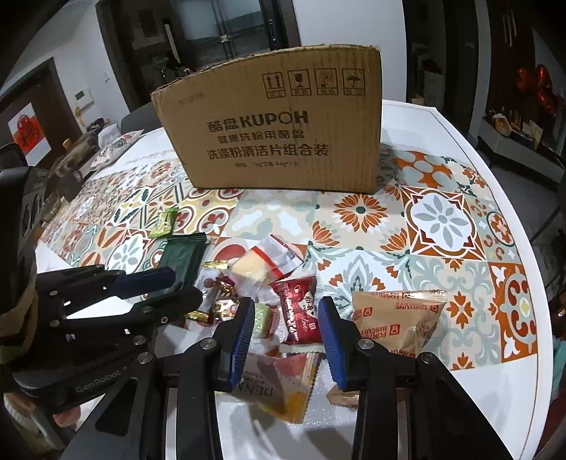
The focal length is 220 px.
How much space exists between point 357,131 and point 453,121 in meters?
3.124

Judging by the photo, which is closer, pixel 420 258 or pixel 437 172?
pixel 420 258

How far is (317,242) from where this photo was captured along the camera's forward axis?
0.191 m

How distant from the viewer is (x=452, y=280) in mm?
142

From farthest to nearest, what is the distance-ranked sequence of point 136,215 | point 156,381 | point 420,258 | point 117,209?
point 117,209, point 136,215, point 420,258, point 156,381

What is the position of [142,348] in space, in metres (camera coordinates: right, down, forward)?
(-0.066, 0.048, 0.075)

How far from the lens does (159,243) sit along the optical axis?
8.98 inches

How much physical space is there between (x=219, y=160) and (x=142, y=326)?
0.192 meters

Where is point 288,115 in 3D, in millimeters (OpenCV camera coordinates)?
(2, -110, 164)

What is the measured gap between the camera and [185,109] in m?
0.173

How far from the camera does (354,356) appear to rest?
7.3 centimetres

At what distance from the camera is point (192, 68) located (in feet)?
3.557

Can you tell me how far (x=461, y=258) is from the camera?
0.498 ft

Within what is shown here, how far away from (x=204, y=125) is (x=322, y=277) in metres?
0.186

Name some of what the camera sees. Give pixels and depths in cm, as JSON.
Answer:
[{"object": "red snack packet", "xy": [299, 310], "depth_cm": 13.7}]

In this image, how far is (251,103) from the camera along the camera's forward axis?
160 mm

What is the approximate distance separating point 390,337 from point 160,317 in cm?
12.9

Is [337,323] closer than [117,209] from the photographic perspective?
Yes
